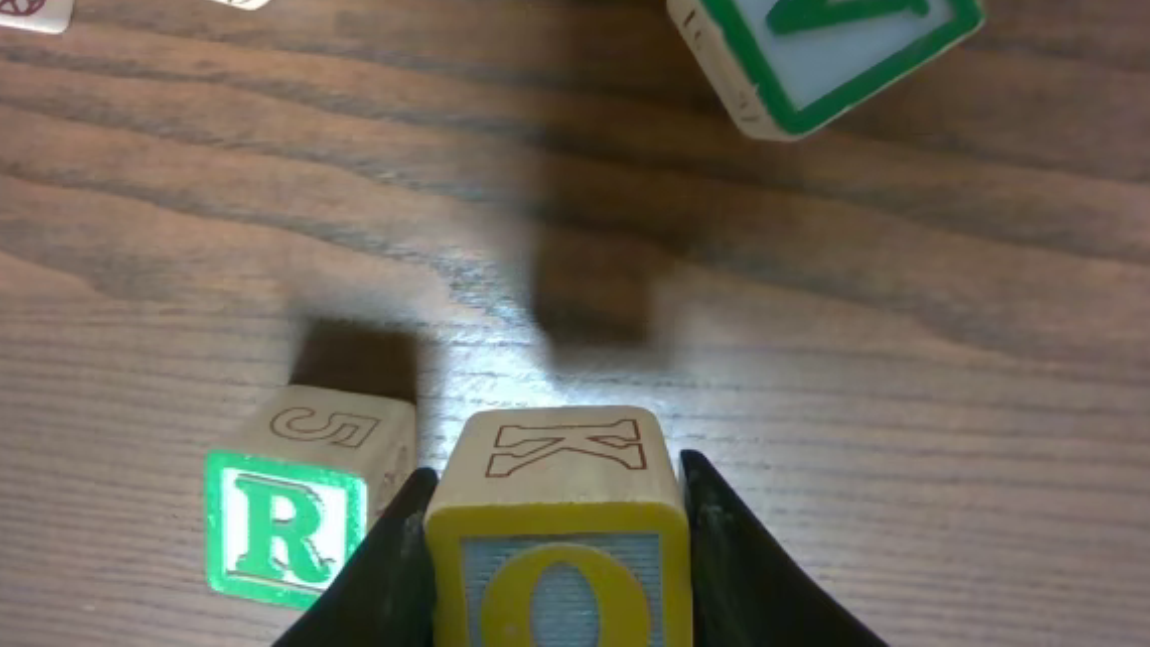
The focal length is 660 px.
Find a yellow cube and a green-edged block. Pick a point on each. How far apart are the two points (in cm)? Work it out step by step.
Yellow cube: at (556, 525), depth ≈ 7.6 cm
Green-edged block: at (284, 506), depth ≈ 11.5 cm
Offset in the image plane ≈ 4.8 cm
Depth offset = 11.5 - 7.6 = 3.9 cm
Distance = √(offset in the image plane² + depth offset²) = √(4.8² + 3.9²) = 6.2 cm
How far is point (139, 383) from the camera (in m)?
0.148
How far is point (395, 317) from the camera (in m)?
0.136
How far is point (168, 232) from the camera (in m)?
0.138
